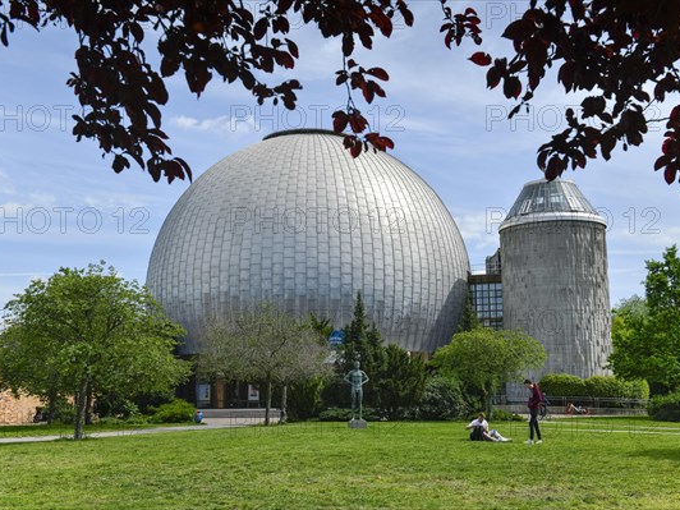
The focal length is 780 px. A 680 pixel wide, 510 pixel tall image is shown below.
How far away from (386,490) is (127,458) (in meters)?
7.42

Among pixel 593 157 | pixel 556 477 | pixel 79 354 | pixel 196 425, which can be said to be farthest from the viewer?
pixel 196 425

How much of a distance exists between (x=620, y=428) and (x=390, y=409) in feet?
42.8

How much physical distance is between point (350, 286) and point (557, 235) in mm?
14535

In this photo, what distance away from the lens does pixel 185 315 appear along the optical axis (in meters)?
56.6

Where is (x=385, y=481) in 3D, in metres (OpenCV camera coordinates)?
(0.66, 3.31, 11.46)

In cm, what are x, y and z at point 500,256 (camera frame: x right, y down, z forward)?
(1266, 10, 6173)

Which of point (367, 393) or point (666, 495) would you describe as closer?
point (666, 495)

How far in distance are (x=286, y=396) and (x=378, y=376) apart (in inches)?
182

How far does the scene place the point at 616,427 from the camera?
27331mm

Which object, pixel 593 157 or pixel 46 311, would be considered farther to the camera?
pixel 46 311

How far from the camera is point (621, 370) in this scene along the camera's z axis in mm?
39168

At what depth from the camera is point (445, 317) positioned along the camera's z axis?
190 feet

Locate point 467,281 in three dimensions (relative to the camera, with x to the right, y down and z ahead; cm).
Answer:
(991, 209, 6097)

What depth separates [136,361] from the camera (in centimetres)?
2477

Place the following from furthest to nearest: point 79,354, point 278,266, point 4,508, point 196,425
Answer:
point 278,266
point 196,425
point 79,354
point 4,508

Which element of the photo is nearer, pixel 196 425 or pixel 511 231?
pixel 196 425

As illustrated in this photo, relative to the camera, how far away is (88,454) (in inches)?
685

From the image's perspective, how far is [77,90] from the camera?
4747 millimetres

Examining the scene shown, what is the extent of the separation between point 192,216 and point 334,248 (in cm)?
1194

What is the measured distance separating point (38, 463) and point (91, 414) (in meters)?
26.8

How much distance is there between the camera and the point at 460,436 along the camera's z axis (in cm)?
2139

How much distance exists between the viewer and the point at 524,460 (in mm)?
14366
